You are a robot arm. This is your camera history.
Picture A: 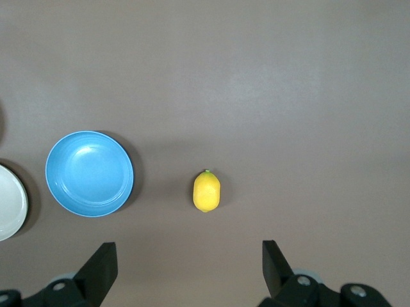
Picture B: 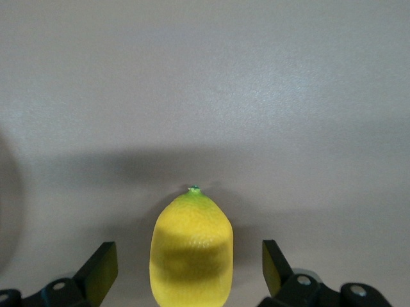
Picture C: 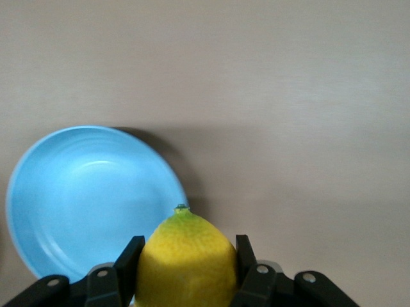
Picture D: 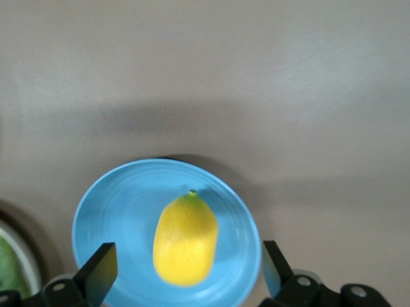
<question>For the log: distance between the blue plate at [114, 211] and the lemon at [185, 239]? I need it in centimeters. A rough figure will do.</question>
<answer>Approximately 10cm.</answer>
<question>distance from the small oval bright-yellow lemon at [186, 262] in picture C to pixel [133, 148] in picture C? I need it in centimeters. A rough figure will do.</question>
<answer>About 16cm, straight-line.</answer>
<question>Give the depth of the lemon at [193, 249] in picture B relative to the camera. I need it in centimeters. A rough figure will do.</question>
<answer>Estimated at 15cm.</answer>
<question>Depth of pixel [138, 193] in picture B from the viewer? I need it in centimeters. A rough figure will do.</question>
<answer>It's roughly 21cm from the lens.</answer>
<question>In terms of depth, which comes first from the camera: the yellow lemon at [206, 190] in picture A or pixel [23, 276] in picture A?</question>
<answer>the yellow lemon at [206, 190] in picture A</answer>
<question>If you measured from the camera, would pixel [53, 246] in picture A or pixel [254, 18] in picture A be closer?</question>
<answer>I'd say pixel [254, 18] in picture A.</answer>
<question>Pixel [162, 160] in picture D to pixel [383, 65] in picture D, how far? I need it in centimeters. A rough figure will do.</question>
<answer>Straight line: 22cm.</answer>
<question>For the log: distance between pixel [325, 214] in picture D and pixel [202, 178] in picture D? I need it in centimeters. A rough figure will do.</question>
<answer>Straight line: 13cm.</answer>
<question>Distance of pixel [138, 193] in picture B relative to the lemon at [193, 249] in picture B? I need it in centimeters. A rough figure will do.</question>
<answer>About 8cm.</answer>
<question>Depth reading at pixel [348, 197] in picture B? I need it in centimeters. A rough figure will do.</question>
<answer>The depth is 20cm.</answer>
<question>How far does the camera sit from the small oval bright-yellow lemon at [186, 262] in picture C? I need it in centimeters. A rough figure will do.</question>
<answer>12cm or so.</answer>
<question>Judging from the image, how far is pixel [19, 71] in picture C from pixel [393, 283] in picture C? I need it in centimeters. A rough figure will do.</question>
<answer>That's roughly 46cm.</answer>
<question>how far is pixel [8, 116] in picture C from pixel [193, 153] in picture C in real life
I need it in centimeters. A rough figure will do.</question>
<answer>approx 22cm</answer>
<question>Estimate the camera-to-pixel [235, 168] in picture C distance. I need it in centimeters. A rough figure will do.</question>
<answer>Close to 26cm.</answer>
